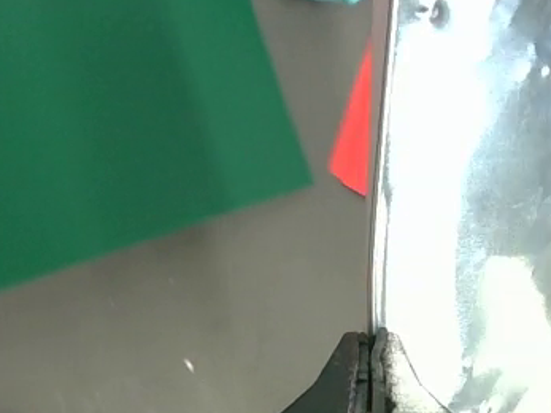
Ranking the spot at (453, 185) and the spot at (156, 61) by depth, the farther comes out as the spot at (156, 61).
The distance from the camera to the spot at (345, 131) comes out to 47.4 cm.
The picture puts the spot at (10, 362) at a depth of 33.1 cm.
Measured from the camera, the spot at (38, 118) is 30.8 cm away.
Looking at the spot at (342, 312) and the spot at (481, 235), what sits nearer the lens is the spot at (481, 235).
As the crow flies, the spot at (342, 312) to the spot at (10, 362) is 21.7 cm.
